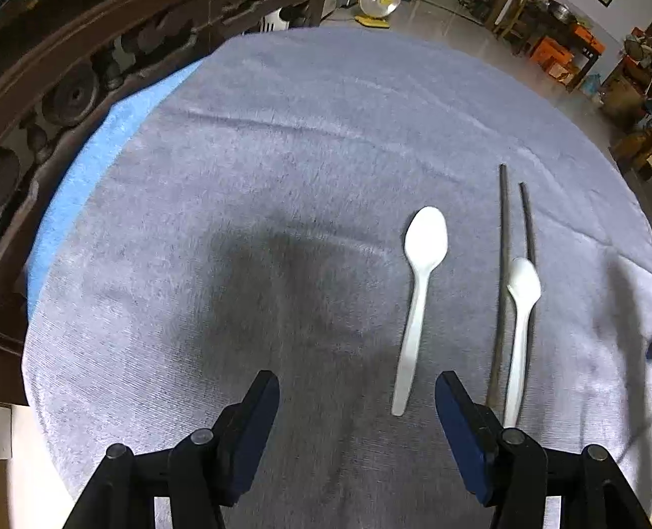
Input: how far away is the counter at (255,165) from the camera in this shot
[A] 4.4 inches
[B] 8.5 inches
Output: [B]
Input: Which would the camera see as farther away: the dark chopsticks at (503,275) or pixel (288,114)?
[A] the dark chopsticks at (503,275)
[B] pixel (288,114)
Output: [B]
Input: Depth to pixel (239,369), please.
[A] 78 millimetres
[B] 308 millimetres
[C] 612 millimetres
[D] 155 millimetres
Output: [D]
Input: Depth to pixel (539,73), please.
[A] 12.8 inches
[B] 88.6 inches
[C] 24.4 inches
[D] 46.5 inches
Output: [B]
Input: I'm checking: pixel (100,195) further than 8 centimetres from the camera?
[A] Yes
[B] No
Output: [A]
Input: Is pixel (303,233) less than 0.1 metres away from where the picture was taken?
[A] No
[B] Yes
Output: [A]
